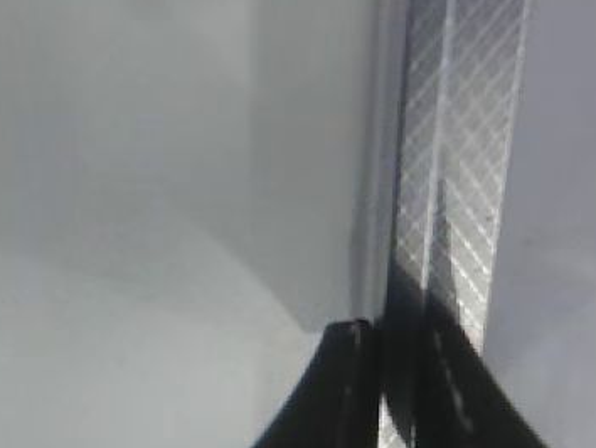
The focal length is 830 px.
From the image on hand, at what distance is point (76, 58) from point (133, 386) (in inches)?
2.47

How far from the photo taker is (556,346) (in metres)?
0.149

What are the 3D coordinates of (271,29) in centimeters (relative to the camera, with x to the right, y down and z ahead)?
(-0.4, -2.7, 11.5)

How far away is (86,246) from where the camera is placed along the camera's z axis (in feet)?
0.438

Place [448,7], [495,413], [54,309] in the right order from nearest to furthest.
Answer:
[495,413], [448,7], [54,309]

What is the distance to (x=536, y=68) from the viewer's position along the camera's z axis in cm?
12.0

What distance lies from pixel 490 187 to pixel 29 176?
70mm

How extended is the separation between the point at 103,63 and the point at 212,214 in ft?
0.095

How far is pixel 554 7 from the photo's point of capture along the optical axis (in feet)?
0.379

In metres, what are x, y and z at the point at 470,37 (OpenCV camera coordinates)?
(0.025, -0.027, 0.116)

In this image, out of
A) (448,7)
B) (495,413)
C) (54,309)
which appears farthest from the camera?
(54,309)

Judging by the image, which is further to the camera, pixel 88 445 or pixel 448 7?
pixel 88 445

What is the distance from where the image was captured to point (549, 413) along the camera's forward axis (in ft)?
0.521

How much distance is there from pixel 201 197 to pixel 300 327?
0.105 ft

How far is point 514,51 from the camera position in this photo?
0.387 feet

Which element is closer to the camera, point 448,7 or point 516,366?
point 448,7

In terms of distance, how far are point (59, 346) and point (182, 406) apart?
0.025m

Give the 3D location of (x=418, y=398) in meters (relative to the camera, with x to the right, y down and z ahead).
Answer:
(0.015, 0.021, 0.101)

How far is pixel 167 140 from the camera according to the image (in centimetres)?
12.5

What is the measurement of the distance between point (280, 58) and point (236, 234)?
1.24 inches

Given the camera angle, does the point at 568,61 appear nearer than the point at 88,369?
Yes

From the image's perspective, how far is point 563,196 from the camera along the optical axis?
0.132m

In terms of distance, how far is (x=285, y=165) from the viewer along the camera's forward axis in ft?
0.416
